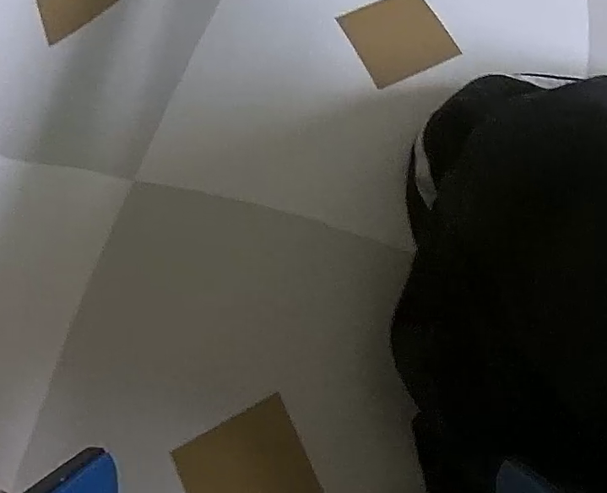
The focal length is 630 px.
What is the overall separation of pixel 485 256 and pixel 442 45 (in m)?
0.130

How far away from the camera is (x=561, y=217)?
14.9 centimetres

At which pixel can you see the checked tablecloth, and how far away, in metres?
(132,250), 0.235 metres

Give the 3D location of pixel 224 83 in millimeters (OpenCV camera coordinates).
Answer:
(-33, -69, 258)

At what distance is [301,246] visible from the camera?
228 mm

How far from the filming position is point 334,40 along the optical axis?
26.0cm

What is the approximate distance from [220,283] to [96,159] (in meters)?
0.082

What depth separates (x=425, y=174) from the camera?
227mm

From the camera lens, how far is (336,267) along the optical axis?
0.224 meters

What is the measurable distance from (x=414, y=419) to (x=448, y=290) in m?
0.050

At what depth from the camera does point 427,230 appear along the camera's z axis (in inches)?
7.50

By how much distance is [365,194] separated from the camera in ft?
0.765

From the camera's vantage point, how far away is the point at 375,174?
236 millimetres

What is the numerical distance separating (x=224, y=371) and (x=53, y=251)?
0.296 feet

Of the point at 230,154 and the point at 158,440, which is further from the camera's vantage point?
the point at 230,154

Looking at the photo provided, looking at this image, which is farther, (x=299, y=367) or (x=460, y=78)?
(x=460, y=78)

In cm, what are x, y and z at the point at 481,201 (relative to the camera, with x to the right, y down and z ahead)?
(4.8, -1.3, 16.7)
